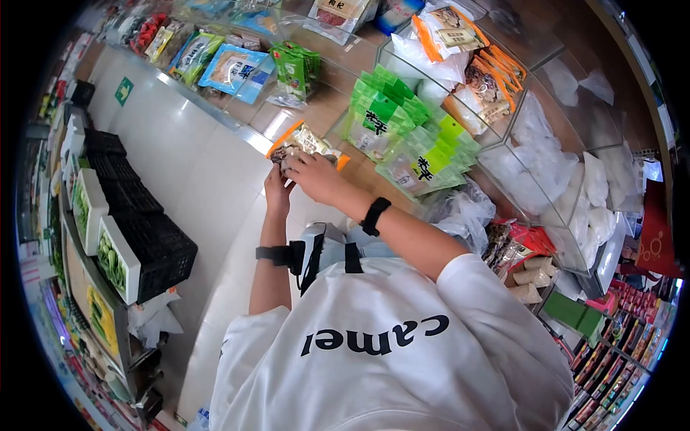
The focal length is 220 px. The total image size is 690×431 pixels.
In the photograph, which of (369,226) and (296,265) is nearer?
(369,226)

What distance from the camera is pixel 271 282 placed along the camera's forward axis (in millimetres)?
356

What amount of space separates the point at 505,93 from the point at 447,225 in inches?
13.99

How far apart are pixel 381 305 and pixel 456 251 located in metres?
0.142

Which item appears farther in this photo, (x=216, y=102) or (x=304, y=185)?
(x=216, y=102)

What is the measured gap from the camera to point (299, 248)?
432 mm

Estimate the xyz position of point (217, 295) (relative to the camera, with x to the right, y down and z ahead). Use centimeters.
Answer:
(-102.3, 62.2, 137.6)

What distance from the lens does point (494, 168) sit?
1.498 ft

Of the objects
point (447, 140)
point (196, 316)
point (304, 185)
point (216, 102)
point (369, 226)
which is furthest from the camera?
point (196, 316)

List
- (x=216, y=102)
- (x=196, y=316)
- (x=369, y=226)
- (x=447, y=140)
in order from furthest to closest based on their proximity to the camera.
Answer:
(x=196, y=316)
(x=216, y=102)
(x=447, y=140)
(x=369, y=226)

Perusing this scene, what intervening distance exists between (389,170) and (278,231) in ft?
1.202

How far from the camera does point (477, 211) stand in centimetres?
51.1

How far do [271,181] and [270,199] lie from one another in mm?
42

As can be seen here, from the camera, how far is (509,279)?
666mm

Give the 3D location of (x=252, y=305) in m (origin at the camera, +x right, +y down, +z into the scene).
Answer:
(-0.178, 0.164, 0.342)

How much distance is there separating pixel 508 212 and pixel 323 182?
0.609m

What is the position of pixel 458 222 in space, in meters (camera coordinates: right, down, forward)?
(0.273, 0.022, 0.525)

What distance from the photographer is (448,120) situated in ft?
1.326

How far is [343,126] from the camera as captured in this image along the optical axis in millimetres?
575

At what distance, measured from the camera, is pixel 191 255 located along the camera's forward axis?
1253mm

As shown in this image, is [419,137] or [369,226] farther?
[419,137]

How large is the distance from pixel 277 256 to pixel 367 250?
0.270 m

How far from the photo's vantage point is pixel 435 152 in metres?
0.421
